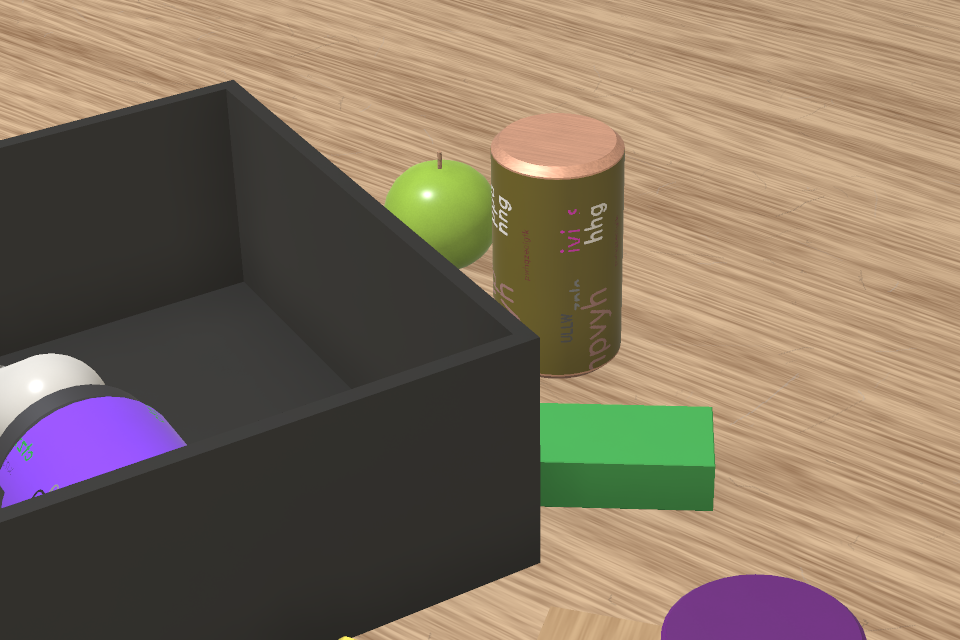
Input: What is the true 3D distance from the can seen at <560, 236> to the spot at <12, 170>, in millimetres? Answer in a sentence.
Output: I'd say 276 millimetres.
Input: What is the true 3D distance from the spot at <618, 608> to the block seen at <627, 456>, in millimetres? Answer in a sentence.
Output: I'd say 81 millimetres.
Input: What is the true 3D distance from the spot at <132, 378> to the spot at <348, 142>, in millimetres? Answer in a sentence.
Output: I'd say 284 millimetres.
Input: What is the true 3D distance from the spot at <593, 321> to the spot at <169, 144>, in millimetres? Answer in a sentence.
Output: I'd say 239 millimetres.
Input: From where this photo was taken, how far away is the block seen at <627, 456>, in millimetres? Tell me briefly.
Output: Approximately 946 millimetres.
